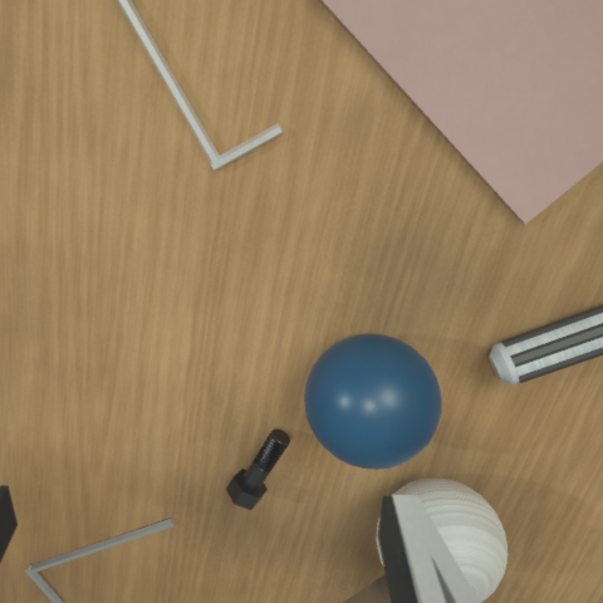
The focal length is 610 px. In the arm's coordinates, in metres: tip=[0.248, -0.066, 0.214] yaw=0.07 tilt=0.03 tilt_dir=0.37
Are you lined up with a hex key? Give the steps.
Hex key: at (185, 103)
Spot straight below the gripper: (220, 233)
Gap right in the picture ~ -0.009 m
Gap up in the picture ~ 0.041 m
Picture right, in the arm's axes = (cos(yaw), sin(yaw)) = (cos(0.07), sin(0.07)) = (0.998, 0.070)
Picture up, in the arm's axes = (-sin(yaw), cos(yaw)) = (-0.070, 0.998)
Move = gap right * picture right + gap up * picture up = -0.009 * (0.998, 0.070) + 0.041 * (-0.070, 0.998) = (-0.012, 0.040) m
Target = tip + move = (0.248, -0.066) + (-0.012, 0.040) = (0.236, -0.026) m
Distance to move = sqrt((-0.012)**2 + 0.040**2) = 0.042 m
Lined up (within 0.02 m)? 0.042 >= 0.02, so no
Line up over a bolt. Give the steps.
Bolt: at (253, 478)
Spot straight below the gripper: (220, 233)
Gap right in the picture ~ 0.010 m
Gap up in the picture ~ -0.093 m
Picture right, in the arm's axes = (cos(yaw), sin(yaw)) = (cos(0.07), sin(0.07)) = (0.998, 0.070)
Picture up, in the arm's axes = (-sin(yaw), cos(yaw)) = (-0.070, 0.998)
Move = gap right * picture right + gap up * picture up = 0.010 * (0.998, 0.070) + (-0.093) * (-0.070, 0.998) = (0.016, -0.092) m
Target = tip + move = (0.248, -0.066) + (0.016, -0.092) = (0.264, -0.158) m
Distance to move = sqrt(0.016**2 + (-0.092)**2) = 0.093 m
Lined up before the move (within 0.02 m)? 0.093 >= 0.02, so no
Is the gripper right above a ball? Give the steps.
Ball: at (372, 401)
Spot straight below the gripper: (220, 233)
Gap right in the picture ~ 0.044 m
Gap up in the picture ~ -0.037 m
Picture right, in the arm's axes = (cos(yaw), sin(yaw)) = (cos(0.07), sin(0.07)) = (0.998, 0.070)
Picture up, in the arm's axes = (-sin(yaw), cos(yaw)) = (-0.070, 0.998)
Move = gap right * picture right + gap up * picture up = 0.044 * (0.998, 0.070) + (-0.037) * (-0.070, 0.998) = (0.047, -0.034) m
Target = tip + move = (0.248, -0.066) + (0.047, -0.034) = (0.295, -0.100) m
Distance to move = sqrt(0.047**2 + (-0.034)**2) = 0.058 m
Lined up (within 0.02 m)? 0.058 >= 0.02, so no
